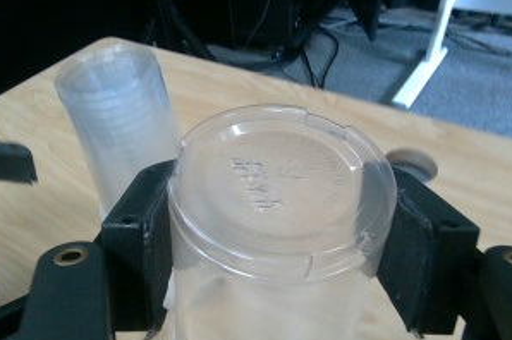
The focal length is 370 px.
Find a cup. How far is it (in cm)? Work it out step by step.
Position in the image: (282, 182)
Opposite edges: (172, 242), (384, 242)
Apparent span = 384 - 172 = 212 px
Actual span: about 4.7 cm
Depth = focal length * actual span / apparent span = 370 * 4.7 / 212 = 8.2 cm
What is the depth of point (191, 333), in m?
0.102
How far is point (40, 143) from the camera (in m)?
0.456
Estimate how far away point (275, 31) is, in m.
1.597
